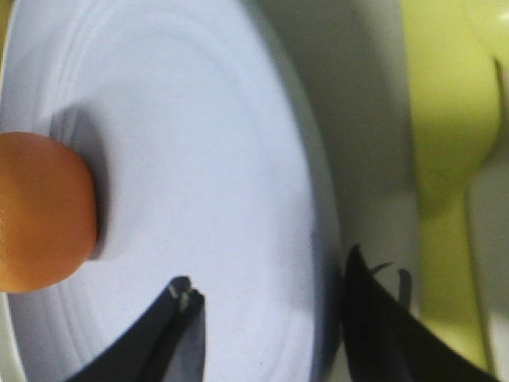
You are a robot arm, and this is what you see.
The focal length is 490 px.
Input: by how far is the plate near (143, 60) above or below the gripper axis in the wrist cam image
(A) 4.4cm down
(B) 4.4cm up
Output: (B) 4.4cm up
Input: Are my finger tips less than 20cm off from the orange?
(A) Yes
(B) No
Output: (A) Yes
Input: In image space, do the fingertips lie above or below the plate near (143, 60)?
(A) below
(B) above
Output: (A) below
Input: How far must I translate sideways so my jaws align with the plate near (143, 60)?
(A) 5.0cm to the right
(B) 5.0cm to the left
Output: (B) 5.0cm to the left
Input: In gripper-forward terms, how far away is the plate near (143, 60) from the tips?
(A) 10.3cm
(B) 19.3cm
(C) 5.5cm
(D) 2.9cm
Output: (A) 10.3cm
